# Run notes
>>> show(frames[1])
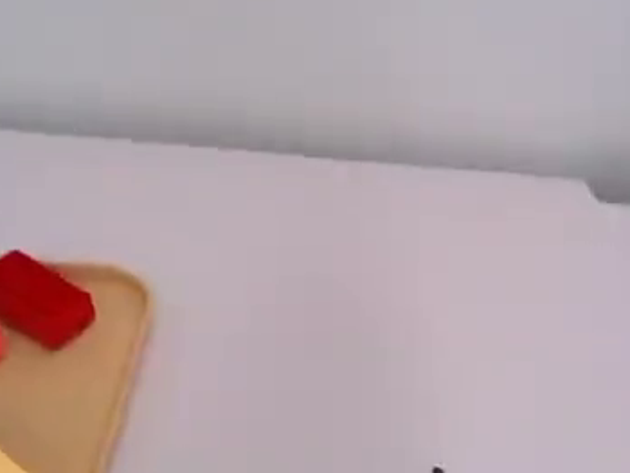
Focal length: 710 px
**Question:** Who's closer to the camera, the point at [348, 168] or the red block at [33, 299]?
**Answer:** the red block at [33, 299]

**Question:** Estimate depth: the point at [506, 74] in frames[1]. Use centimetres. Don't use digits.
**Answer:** fifty-five centimetres

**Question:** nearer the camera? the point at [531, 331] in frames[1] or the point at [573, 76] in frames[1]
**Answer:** the point at [531, 331] in frames[1]

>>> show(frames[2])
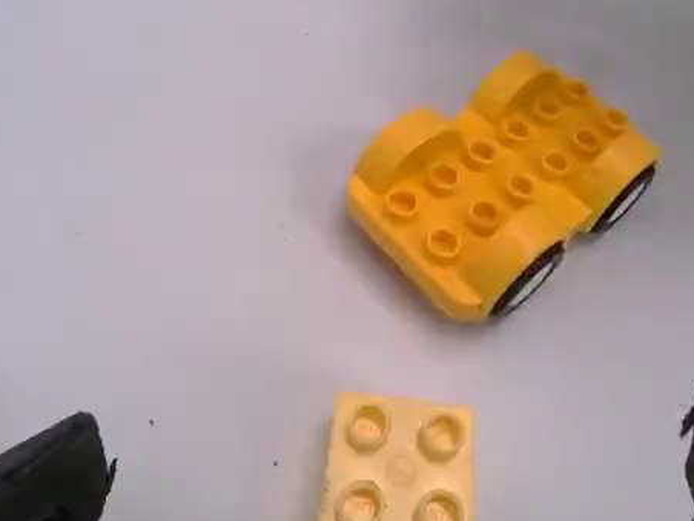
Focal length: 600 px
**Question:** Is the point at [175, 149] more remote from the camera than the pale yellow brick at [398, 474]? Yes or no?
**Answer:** yes

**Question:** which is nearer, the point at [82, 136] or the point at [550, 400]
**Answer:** the point at [550, 400]

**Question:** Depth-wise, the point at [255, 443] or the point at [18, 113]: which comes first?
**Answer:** the point at [255, 443]

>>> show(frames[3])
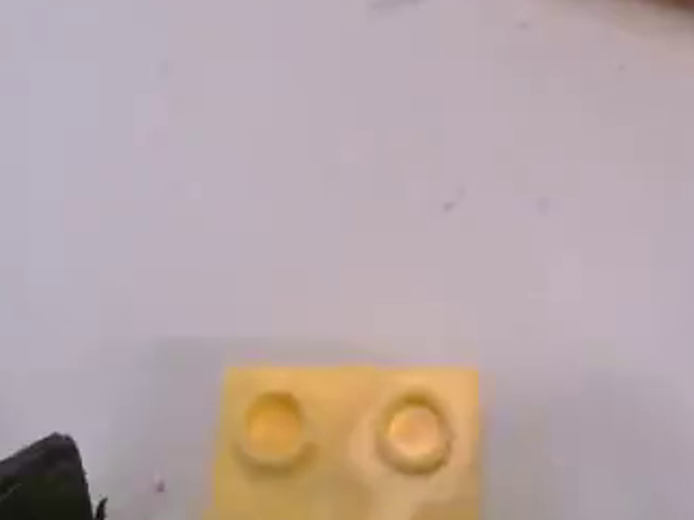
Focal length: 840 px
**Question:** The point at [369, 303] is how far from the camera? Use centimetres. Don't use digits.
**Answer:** thirteen centimetres

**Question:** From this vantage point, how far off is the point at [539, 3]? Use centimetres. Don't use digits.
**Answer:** fifteen centimetres

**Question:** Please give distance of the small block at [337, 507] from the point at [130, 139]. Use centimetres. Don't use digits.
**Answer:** eight centimetres

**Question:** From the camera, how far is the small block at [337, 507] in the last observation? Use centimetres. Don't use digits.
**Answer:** ten centimetres

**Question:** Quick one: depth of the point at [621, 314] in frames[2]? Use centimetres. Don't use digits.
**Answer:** eighteen centimetres

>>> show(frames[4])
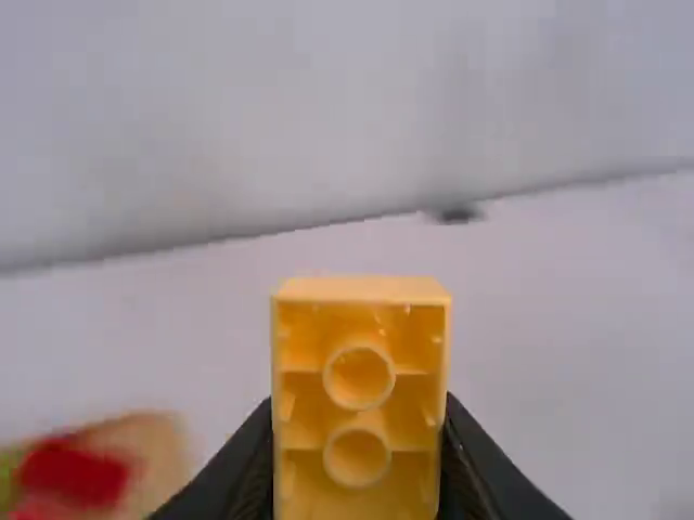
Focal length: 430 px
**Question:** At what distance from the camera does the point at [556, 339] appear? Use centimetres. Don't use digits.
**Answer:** forty-three centimetres

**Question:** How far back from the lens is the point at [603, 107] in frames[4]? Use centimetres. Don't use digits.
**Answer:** fifty-five centimetres

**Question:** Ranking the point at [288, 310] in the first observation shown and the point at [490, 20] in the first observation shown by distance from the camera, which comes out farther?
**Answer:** the point at [490, 20] in the first observation shown

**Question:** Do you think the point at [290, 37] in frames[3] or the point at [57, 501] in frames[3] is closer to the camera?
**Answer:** the point at [57, 501] in frames[3]

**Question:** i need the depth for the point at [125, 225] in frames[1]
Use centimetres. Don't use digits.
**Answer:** forty-eight centimetres

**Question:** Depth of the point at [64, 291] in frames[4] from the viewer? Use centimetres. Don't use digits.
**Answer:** thirty-nine centimetres

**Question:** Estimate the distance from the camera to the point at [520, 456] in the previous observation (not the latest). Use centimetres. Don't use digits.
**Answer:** twelve centimetres

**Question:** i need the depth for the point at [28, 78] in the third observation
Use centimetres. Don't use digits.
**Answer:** fifteen centimetres

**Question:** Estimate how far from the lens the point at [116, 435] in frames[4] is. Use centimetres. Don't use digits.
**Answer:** thirty-one centimetres

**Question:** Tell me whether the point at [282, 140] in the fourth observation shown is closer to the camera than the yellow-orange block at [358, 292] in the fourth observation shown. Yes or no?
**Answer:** no

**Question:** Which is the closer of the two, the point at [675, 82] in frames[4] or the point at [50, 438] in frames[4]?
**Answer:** the point at [50, 438] in frames[4]

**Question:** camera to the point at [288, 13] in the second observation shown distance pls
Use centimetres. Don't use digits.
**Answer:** twenty-four centimetres

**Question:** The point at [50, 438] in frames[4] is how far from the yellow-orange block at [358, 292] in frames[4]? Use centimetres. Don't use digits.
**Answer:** thirty-two centimetres

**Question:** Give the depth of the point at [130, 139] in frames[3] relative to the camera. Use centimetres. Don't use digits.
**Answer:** fifteen centimetres

